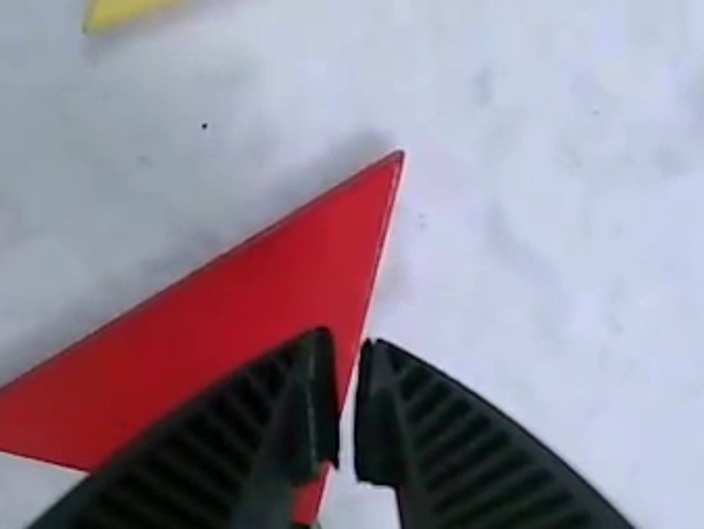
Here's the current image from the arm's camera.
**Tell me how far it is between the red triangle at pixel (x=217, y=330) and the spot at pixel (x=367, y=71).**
approximately 0.051 m

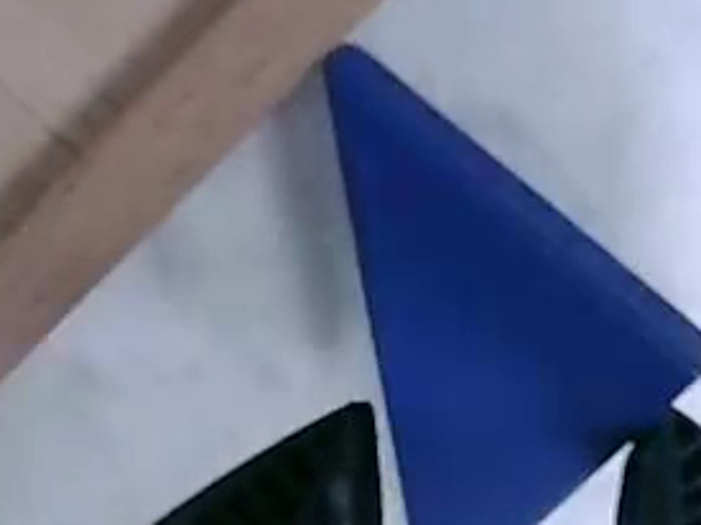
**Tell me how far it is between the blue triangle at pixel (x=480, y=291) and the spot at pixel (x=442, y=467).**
approximately 0.019 m

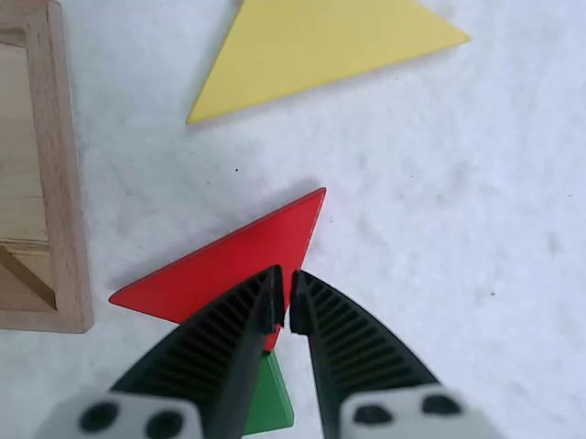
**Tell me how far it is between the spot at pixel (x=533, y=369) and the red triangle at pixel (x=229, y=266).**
approximately 0.132 m

